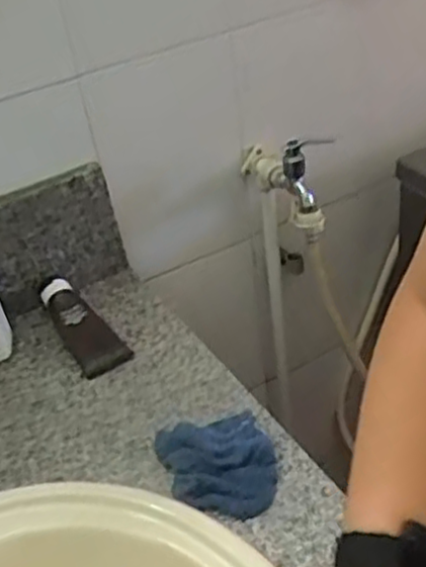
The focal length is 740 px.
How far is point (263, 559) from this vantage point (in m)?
0.621

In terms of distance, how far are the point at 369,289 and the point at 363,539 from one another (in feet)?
2.897

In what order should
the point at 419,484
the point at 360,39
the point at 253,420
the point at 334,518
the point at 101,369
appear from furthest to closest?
the point at 360,39
the point at 101,369
the point at 253,420
the point at 334,518
the point at 419,484

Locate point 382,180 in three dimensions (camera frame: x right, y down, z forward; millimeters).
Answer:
(264, -158, 1156)

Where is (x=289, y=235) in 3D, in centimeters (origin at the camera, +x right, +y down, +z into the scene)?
(11.2, -6.8, 108.2)

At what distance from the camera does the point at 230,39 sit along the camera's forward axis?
93.9 cm

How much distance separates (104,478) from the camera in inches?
27.86

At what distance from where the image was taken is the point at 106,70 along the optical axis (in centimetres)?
85.6

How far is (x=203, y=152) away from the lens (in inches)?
40.26

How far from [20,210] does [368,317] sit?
2.136 ft

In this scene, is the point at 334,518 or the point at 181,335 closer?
the point at 334,518

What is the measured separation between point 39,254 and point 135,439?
282 mm

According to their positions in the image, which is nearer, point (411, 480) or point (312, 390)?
point (411, 480)

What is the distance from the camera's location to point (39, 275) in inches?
36.27

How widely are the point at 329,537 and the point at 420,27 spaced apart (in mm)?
742

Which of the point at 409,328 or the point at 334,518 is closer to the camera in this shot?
the point at 409,328

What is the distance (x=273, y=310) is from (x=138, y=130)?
393 millimetres

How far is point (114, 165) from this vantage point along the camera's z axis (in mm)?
952

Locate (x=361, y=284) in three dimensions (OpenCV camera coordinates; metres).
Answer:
(0.250, 0.003, 1.244)

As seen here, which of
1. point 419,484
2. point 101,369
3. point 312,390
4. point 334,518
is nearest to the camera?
point 419,484

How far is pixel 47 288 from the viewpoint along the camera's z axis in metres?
0.905

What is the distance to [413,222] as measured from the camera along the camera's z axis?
1079mm

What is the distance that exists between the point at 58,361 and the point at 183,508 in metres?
0.266
